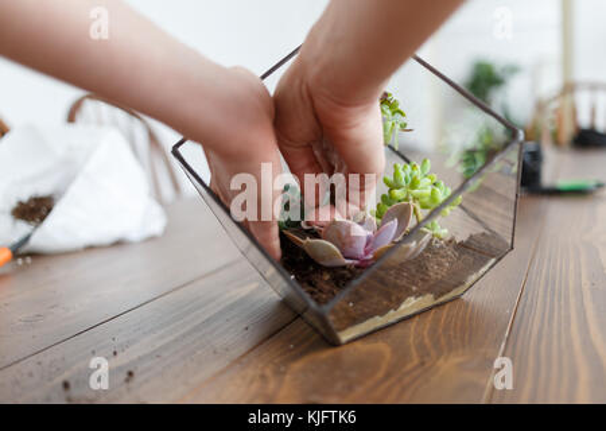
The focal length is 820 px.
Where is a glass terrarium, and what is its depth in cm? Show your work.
Location: (415, 190)
Edge pixels: (280, 295), (520, 131)
Size in pixels = √((520 - 280)² + (295 - 131)²) = 291 px
Real size ≈ 21.0 cm
Depth = focal length · real size / size in pixels = 820 · 21.0 / 291 = 59.2 cm
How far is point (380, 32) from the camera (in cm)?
48.1
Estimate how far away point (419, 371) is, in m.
0.51
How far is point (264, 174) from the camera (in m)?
0.55
